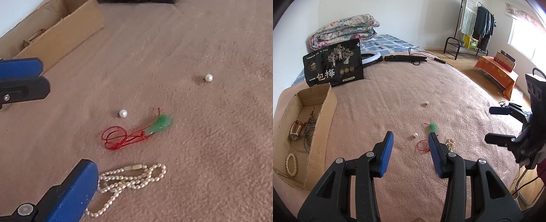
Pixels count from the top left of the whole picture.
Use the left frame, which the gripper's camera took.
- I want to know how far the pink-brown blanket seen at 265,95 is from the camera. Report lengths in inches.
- around 8.5 inches
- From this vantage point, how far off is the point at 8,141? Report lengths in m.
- around 0.303 meters
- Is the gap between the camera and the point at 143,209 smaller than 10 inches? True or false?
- true
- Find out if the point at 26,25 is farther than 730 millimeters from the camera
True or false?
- false
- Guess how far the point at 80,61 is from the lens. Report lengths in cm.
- around 36.5 centimeters
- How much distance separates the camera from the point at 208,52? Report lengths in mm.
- around 287 millimeters
